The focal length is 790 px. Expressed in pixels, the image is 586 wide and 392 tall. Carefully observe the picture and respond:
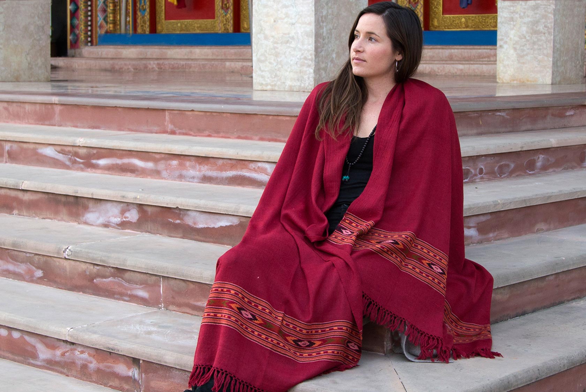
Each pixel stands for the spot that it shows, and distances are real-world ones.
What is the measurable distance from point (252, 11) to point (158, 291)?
3068 mm

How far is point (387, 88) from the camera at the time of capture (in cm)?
266

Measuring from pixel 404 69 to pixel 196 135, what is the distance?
1747 mm

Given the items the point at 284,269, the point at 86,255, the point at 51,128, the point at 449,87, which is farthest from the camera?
the point at 449,87

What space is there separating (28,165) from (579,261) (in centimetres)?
291

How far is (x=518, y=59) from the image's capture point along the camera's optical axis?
6.50m

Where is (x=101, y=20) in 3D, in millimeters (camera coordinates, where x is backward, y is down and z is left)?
(-13398, -2982, 3249)

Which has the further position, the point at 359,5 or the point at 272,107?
the point at 359,5

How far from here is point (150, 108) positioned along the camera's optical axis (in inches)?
169

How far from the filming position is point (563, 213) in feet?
11.5

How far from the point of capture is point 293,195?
2.59 meters

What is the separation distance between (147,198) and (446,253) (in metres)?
1.42

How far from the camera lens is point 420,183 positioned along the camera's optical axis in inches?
98.8

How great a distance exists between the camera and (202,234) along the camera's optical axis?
323 centimetres

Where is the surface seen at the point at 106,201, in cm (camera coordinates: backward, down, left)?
(-351, 2, 83)

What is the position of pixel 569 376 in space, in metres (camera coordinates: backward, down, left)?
(-2.51, 0.57, -0.88)

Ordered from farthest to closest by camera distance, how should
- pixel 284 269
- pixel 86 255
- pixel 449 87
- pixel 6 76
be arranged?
pixel 6 76, pixel 449 87, pixel 86 255, pixel 284 269

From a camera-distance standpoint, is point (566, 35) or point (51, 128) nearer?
point (51, 128)

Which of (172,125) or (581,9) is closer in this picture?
(172,125)

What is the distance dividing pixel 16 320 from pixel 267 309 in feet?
3.65

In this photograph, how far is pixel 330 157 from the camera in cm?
259

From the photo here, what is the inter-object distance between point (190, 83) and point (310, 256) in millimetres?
4621

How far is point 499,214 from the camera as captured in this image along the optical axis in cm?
320
